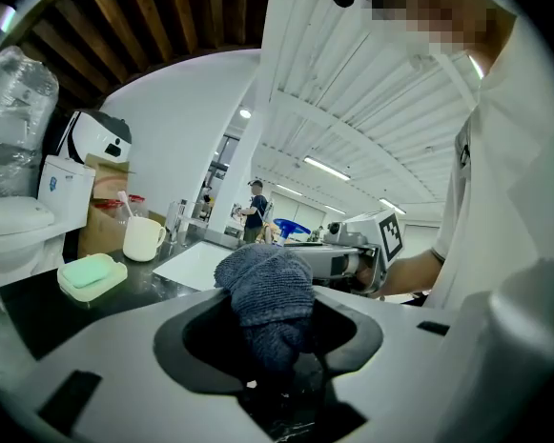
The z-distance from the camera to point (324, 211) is 476.0 centimeters.
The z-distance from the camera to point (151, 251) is 28.1 centimeters.
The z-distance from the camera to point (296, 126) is 243.0 centimeters.
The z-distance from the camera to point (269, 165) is 432.8 centimeters.
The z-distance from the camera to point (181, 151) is 101.7 centimeters.
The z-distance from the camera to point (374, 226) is 16.2 centimeters.
